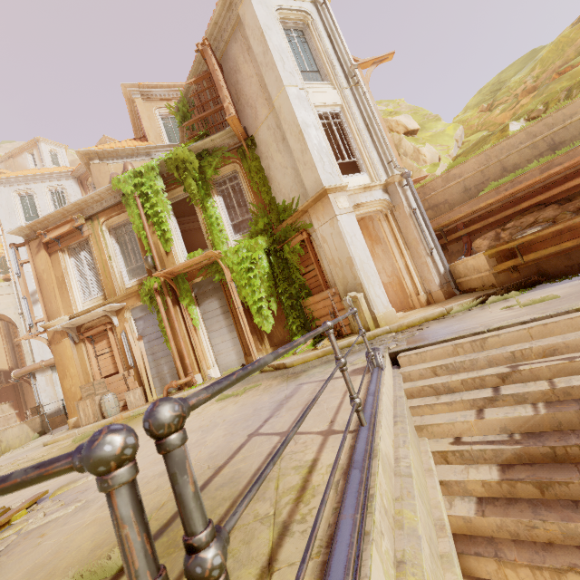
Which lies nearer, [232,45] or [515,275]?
[515,275]

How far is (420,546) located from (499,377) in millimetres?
3187

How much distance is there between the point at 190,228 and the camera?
15781 mm

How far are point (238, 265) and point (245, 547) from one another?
1001 cm

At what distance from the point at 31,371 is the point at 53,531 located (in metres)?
25.8

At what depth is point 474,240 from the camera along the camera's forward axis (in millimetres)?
9891

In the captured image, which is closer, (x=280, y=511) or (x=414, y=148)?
(x=280, y=511)

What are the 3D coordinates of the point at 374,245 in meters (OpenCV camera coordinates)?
(3.42, -1.81, 11.72)

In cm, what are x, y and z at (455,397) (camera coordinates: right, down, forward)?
(235, 153, 413)

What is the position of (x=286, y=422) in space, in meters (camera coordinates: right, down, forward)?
(-0.04, 1.64, 3.58)

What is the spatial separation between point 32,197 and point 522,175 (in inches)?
1352

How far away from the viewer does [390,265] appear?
11258mm

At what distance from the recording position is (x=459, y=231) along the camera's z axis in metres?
10.4

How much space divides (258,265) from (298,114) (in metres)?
5.26

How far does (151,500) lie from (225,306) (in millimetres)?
9196

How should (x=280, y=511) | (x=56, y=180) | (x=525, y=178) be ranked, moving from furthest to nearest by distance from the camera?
(x=56, y=180) → (x=525, y=178) → (x=280, y=511)

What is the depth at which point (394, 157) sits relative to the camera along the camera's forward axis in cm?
1013

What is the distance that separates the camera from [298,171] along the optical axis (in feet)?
32.9

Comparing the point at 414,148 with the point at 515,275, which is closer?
the point at 515,275

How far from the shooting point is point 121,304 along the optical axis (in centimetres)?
1207

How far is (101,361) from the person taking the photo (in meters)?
12.5

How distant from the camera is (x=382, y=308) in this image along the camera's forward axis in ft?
28.3

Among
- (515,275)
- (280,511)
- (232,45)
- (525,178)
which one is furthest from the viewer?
(232,45)
